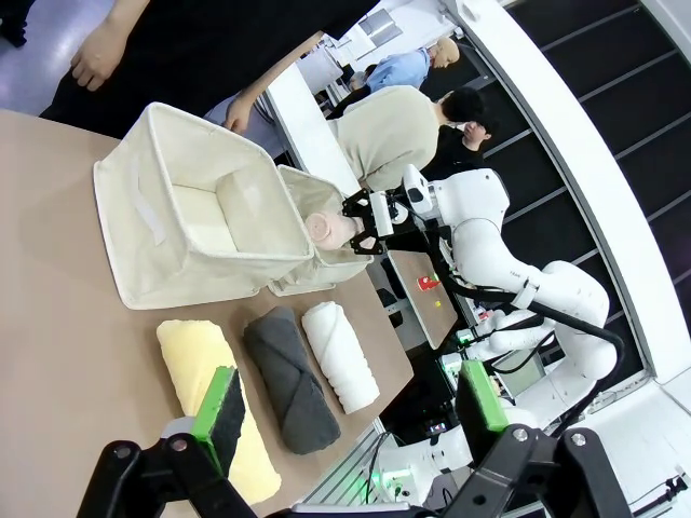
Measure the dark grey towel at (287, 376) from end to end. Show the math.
Actual span ≈ 20.6 cm
Edge pixels: (263, 315), (317, 451)
Span in pixels = √((317 - 263)² + (451 - 315)²) = 146 px
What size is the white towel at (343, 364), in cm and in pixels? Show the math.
Actual span ≈ 21.0 cm
Edge pixels: (317, 304), (362, 407)
Span in pixels = √((362 - 317)² + (407 - 304)²) = 112 px
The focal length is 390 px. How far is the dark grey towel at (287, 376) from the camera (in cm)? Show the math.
Distance = focal length × actual span / span in pixels = 390 × 20.6 / 146 = 55.0 cm
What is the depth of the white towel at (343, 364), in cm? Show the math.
Distance = focal length × actual span / span in pixels = 390 × 21.0 / 112 = 73.1 cm
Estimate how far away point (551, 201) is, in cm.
394.3
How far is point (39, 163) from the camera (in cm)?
35.9
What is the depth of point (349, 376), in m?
0.685
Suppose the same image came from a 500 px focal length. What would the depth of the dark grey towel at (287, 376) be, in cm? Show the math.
Distance = focal length × actual span / span in pixels = 500 × 20.6 / 146 = 70.5 cm
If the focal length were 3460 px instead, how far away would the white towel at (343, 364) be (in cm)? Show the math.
Distance = focal length × actual span / span in pixels = 3460 × 21.0 / 112 = 648.8 cm
